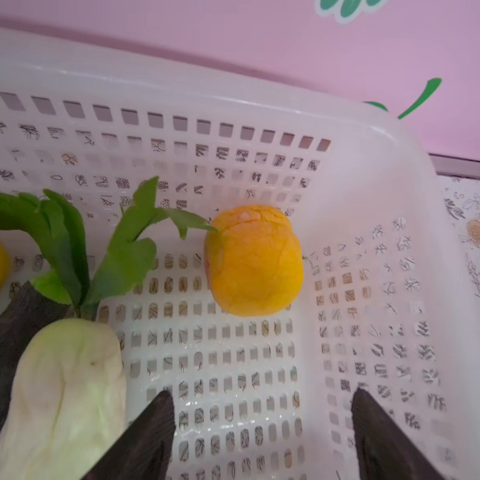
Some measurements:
From the camera's view, to catch the orange at (253, 259) before it topples sideways into the white radish, put the support on its right or left side?
1) left
2) right
Answer: 1
Suppose a haze effect is added that grows stronger toward the top of the picture; which of the white radish or the orange at (253, 259) looks hazier?
1) the white radish
2) the orange
Answer: 2
In an unmirrored copy of the camera image, which side of the orange at (253, 259) would the white radish appear on: left or right?
1) left
2) right
Answer: 1
